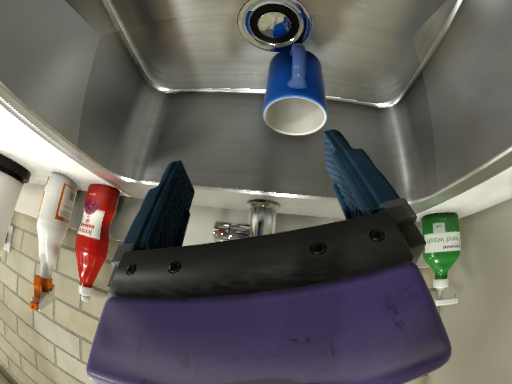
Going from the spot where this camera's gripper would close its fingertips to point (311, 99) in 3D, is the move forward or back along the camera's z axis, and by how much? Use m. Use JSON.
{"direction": "forward", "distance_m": 0.078}

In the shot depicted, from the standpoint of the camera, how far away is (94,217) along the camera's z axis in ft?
1.12

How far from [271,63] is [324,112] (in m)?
0.10

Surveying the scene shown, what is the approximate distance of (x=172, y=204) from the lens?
126 millimetres

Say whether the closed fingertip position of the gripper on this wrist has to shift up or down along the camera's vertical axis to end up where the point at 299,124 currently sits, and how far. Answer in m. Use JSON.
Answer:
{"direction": "up", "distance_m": 0.073}

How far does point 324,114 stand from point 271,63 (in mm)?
104

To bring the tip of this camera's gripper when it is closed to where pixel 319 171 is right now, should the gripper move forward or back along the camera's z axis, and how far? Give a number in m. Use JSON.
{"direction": "forward", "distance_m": 0.165}

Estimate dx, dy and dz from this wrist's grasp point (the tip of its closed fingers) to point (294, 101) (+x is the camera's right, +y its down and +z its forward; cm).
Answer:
(5.7, -11.3, 16.4)

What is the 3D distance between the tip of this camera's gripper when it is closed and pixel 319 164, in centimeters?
19.2

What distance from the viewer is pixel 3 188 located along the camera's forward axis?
262 mm

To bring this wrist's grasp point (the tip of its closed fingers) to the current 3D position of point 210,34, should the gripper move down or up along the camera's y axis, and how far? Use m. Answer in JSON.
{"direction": "up", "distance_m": 0.188}

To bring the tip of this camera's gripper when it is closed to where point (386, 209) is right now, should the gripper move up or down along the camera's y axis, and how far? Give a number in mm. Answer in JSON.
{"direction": "down", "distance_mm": 26}

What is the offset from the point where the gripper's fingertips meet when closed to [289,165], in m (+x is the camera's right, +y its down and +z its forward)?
(0.048, -0.018, 0.169)

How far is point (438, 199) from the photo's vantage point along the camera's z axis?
253mm

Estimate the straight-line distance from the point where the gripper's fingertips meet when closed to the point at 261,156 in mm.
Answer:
177

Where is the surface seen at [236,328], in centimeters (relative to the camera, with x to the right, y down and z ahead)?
(-0.4, 3.1, 4.6)

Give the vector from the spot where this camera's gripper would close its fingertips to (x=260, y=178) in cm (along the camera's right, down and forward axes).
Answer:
(0.7, 0.1, 16.6)

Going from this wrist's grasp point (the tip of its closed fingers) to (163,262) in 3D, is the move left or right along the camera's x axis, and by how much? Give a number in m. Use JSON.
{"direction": "left", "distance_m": 0.029}

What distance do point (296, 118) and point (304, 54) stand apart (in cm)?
10.9

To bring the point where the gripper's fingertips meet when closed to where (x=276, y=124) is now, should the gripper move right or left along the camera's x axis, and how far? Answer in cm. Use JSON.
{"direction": "right", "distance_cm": 2.8}
